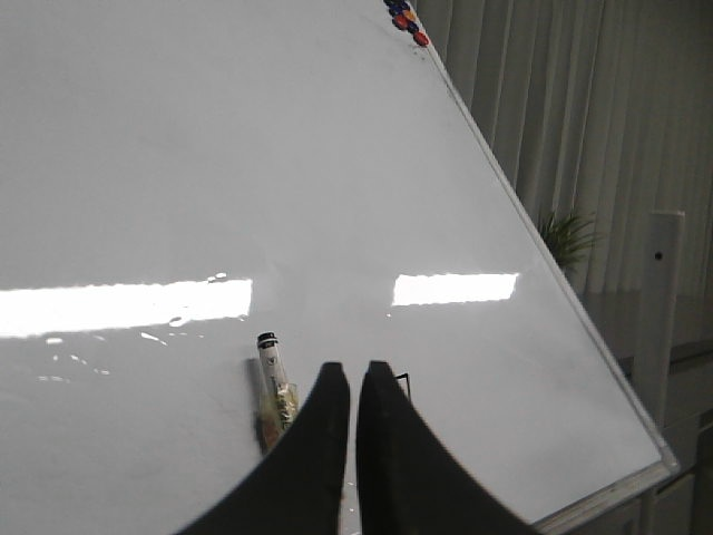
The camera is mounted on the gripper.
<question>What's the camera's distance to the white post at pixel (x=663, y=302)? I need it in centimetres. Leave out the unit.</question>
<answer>65.7</answer>
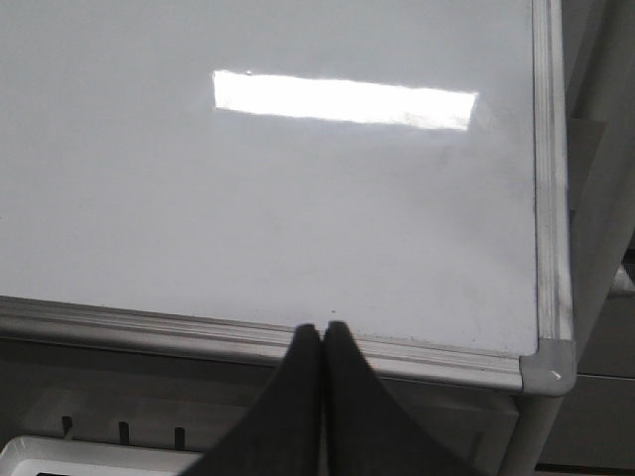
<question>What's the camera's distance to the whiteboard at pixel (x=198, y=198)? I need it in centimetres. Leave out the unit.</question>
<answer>28.5</answer>
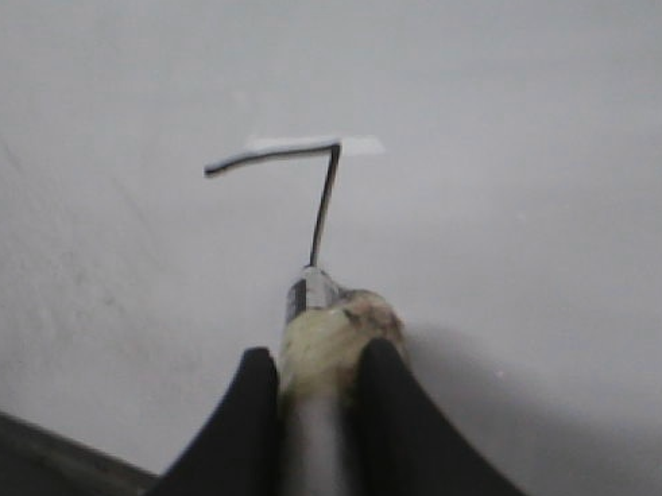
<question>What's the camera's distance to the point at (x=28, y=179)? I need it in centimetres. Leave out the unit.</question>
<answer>27.8</answer>
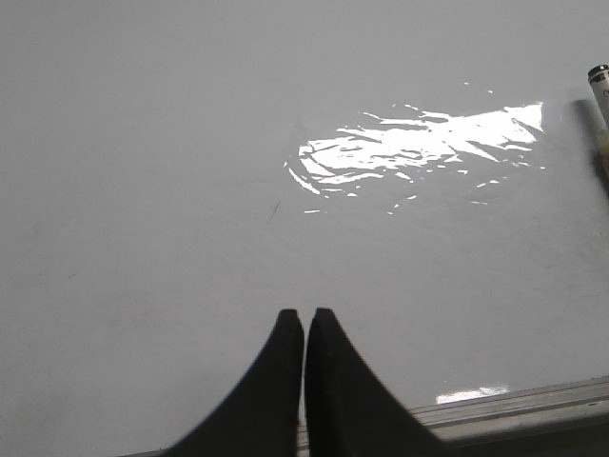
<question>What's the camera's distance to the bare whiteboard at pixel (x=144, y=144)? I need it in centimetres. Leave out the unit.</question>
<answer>31.0</answer>
